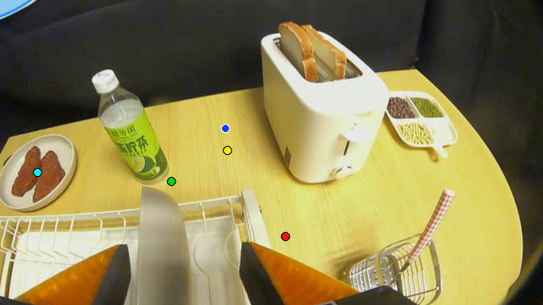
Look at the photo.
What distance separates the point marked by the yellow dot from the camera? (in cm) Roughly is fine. 44 cm.
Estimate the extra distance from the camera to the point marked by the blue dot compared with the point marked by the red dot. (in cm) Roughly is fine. 14 cm.
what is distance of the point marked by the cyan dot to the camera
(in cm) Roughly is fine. 35 cm.
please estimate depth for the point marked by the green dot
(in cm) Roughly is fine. 39 cm.
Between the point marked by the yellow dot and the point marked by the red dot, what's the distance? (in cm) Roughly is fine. 19 cm.
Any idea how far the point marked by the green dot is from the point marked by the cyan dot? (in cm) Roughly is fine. 27 cm.
